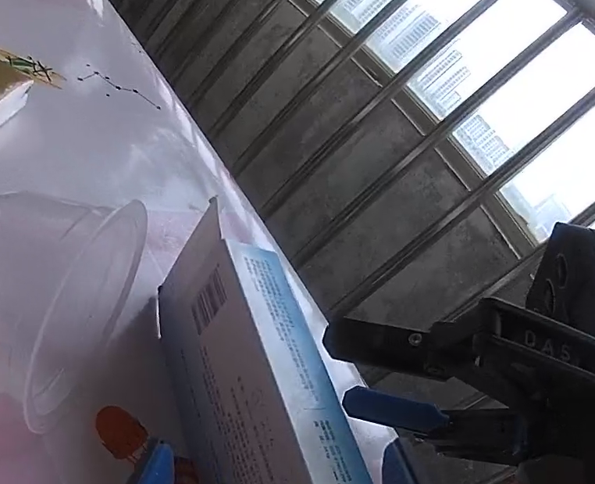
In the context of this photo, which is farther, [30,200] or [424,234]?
[424,234]

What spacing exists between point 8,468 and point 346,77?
43.57 inches

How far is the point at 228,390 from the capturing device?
0.18 meters

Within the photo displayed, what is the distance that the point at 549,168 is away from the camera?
31.68 inches

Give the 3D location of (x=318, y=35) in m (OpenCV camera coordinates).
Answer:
(0.056, -0.526, 1.138)

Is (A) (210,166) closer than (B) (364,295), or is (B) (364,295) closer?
(A) (210,166)

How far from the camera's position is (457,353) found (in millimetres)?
184

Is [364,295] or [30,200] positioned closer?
[30,200]

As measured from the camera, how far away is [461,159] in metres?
0.95

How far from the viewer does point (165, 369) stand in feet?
0.72

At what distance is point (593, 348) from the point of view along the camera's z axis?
0.16m

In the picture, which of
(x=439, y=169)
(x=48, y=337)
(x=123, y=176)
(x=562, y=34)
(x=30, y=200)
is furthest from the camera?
(x=439, y=169)

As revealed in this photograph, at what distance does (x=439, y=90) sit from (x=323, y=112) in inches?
11.73

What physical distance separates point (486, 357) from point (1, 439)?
186 mm

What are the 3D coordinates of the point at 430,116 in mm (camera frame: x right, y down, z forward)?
(282, -274, 978)

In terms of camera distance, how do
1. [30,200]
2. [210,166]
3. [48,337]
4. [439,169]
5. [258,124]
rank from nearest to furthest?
[48,337]
[30,200]
[210,166]
[439,169]
[258,124]

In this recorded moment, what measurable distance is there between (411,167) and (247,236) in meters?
0.67

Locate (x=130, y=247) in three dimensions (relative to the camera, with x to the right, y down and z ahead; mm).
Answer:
(-95, 1, 263)

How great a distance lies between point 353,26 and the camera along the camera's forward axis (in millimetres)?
1077

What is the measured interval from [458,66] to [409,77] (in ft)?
0.35

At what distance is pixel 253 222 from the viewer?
1.250 feet

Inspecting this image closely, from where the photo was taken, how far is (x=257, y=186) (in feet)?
4.03

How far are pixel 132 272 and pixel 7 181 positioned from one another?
8.9 centimetres
